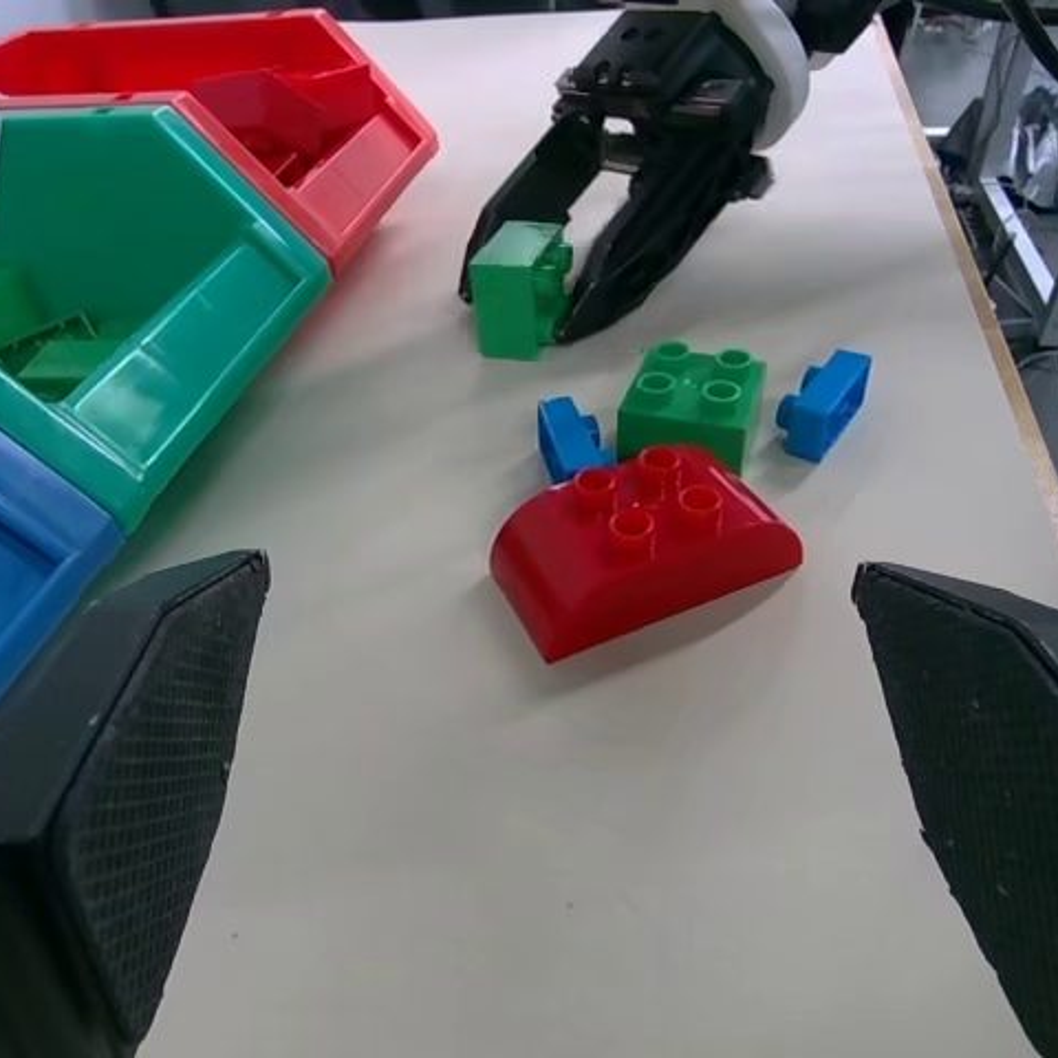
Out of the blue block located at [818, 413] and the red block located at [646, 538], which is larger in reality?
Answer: The red block.
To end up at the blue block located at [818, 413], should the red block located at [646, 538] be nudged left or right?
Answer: Right.
